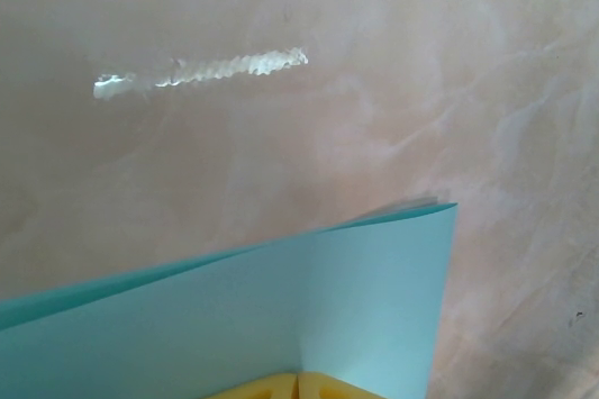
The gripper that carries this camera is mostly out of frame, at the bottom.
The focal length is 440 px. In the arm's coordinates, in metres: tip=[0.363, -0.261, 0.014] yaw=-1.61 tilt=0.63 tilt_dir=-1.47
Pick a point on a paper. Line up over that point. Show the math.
Paper: at (207, 322)
Going straight down, the gripper lands at: (294, 392)
Gap right in the picture ≈ -0.019 m
Gap up in the picture ≈ 0.024 m
Picture right, in the arm's axes = (cos(yaw), sin(yaw)) = (cos(-1.61), sin(-1.61)) = (-0.039, -0.999)
Picture up, in the arm's axes = (-sin(yaw), cos(yaw)) = (0.999, -0.039)
Move = gap right * picture right + gap up * picture up = -0.019 * (-0.039, -0.999) + 0.024 * (0.999, -0.039) = (0.025, 0.018) m
Goal = tip + move = (0.363, -0.261) + (0.025, 0.018) = (0.388, -0.243) m
Distance to move = sqrt(0.025^2 + 0.018^2) = 0.031 m
Lined up to begin with (within 0.02 m)? 0.031 >= 0.02, so no
